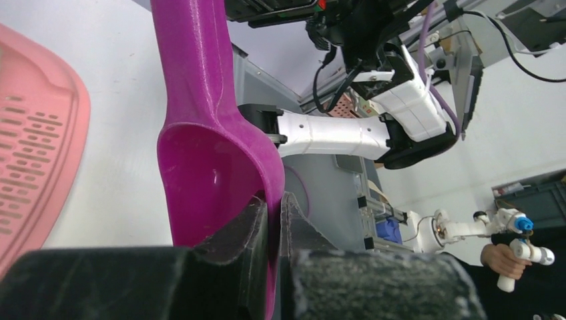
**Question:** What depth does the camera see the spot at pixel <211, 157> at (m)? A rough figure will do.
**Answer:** 0.14 m

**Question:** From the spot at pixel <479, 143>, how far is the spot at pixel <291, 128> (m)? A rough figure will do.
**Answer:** 2.36 m

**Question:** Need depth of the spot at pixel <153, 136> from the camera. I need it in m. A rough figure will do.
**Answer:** 0.45 m

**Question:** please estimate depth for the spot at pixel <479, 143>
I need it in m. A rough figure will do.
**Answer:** 2.24 m

